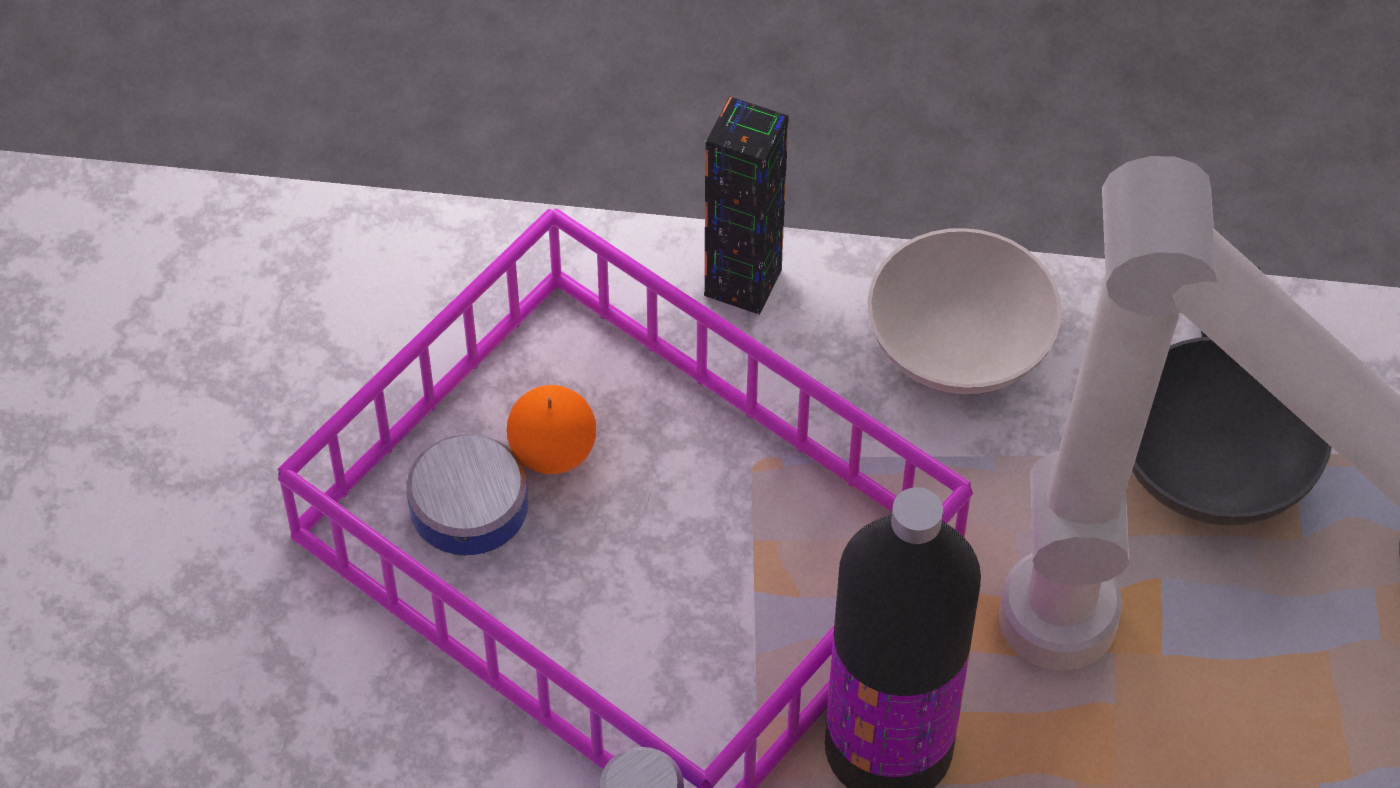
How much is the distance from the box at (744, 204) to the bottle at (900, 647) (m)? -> 0.42
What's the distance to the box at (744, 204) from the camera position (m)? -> 2.16
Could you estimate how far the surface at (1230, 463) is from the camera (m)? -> 2.20
